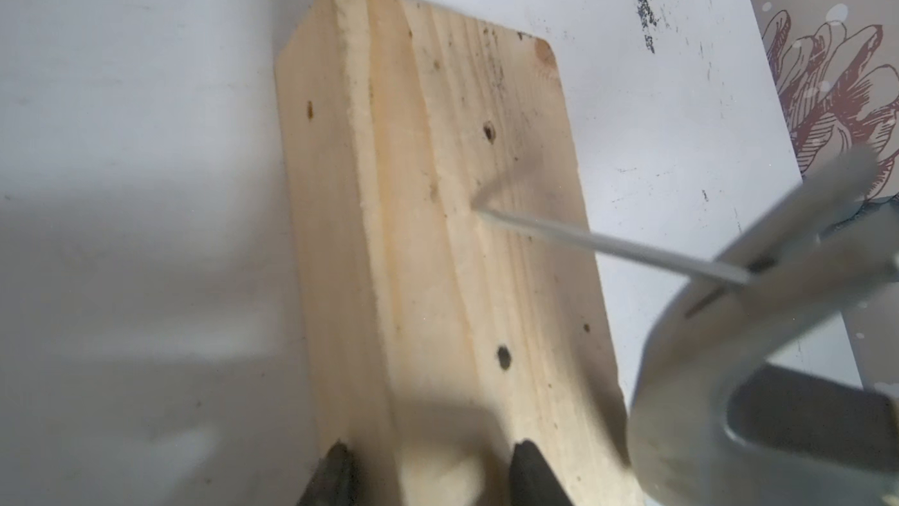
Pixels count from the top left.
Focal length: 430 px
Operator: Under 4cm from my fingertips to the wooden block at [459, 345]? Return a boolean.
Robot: true
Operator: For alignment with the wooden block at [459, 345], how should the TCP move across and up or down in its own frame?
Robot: right by 0.6cm / up by 2.3cm
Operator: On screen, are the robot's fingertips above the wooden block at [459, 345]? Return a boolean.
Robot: false
